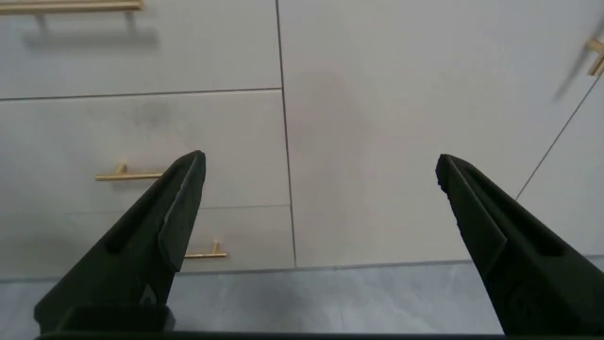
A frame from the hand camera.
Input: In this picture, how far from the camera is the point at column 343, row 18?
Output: Roughly 32.7 centimetres.
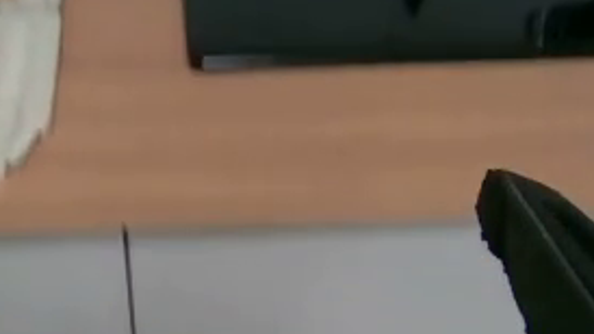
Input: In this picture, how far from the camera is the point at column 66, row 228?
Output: Roughly 28.3 centimetres.
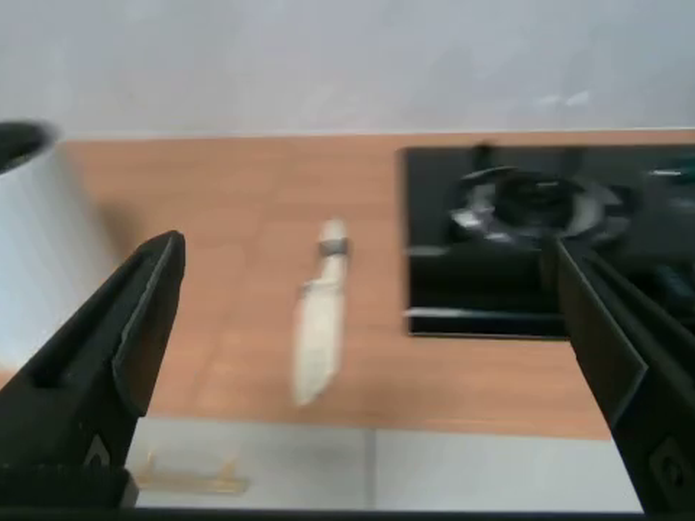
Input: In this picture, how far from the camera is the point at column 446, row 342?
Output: Roughly 46.6 centimetres.
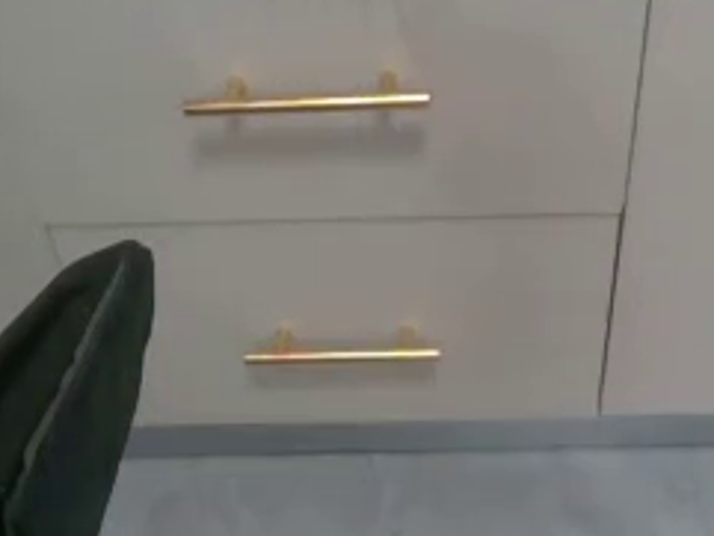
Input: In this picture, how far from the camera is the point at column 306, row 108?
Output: Roughly 60.4 centimetres.
